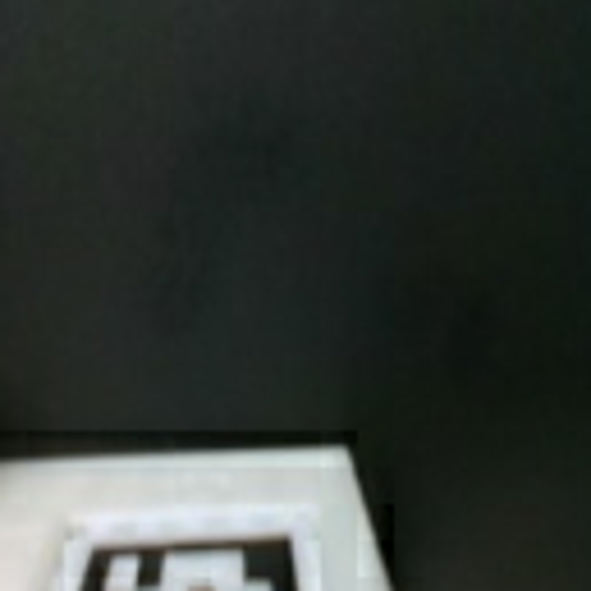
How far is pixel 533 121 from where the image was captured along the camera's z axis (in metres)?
0.09

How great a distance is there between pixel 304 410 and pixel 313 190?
16 mm

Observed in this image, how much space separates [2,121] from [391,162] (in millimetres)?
47

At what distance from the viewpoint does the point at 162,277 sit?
0.293 feet

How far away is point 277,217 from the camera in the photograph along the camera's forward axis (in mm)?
90

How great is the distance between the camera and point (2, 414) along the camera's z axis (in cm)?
9.0

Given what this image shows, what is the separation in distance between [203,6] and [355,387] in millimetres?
32

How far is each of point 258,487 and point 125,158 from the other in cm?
2.8

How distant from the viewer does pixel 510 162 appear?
91 millimetres

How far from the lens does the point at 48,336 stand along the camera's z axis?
89 millimetres

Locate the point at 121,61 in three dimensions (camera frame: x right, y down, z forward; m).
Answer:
(-0.021, -0.016, 0.087)

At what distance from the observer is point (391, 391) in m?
0.09

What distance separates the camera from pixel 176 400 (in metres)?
0.09

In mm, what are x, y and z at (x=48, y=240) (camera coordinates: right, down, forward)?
(-31, -4, 88)

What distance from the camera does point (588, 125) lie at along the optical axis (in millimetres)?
91

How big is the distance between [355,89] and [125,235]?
0.03 m

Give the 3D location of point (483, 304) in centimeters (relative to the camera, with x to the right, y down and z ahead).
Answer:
(2.3, 0.1, 9.2)

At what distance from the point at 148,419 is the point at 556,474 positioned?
53 mm
